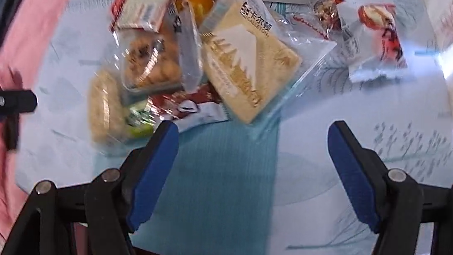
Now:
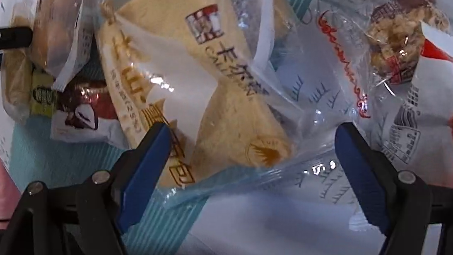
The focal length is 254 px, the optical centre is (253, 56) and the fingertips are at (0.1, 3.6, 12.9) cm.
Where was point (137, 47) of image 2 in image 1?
[224, 43]
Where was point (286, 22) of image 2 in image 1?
[282, 19]
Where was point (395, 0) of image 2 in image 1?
out of view
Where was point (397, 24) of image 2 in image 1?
[325, 4]
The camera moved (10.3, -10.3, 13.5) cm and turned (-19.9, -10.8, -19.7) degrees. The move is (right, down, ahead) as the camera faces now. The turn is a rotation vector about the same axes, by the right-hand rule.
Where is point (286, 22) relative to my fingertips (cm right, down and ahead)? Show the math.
Match in image 1: (282, 19)
Lens distortion: small
With the camera's turn undone = (282, 19) rotated by (19.9, 10.8, 19.7) degrees = (368, -59)
Shift in x = 368 − 286 = 82 px
Pixels from centre = 368 − 253 = 115 px
Depth = (focal length × move right − pixels from centre × move ahead) / shift = (254 × 10.3 − 115 × 13.5) / 82 = (2616.2 − 1552.5) / 82 = 1063.7 / 82 = 13.0 cm
Right of the camera = (x − centre x) × depth / focal length = (286 − 253) × 13.0 / 254 = 1.7 cm
Down from the camera = (y − centre y) × depth / focal length = (22 − 56) × 13.0 / 254 = -1.7 cm
From the fingertips = (right, down, depth) − fingertips = (1.7, -1.7, 13.0) − (0.1, 3.6, 12.9) = (1.6, -5.3, 0.1) cm
Would the fingertips close on that exact spot? no
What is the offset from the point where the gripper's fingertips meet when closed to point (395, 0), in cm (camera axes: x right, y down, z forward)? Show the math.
Match in image 1: out of view, so can't triangulate
Depth by eye ≈ 12.8 cm
Right of the camera ≈ 8.2 cm
Down from the camera ≈ -3.3 cm
From the fingertips = (right, down, depth) − fingertips = (8.2, -3.3, 12.8) − (0.1, 3.6, 12.9) = (8.1, -6.9, -0.1) cm
Would the fingertips close on that exact spot? no
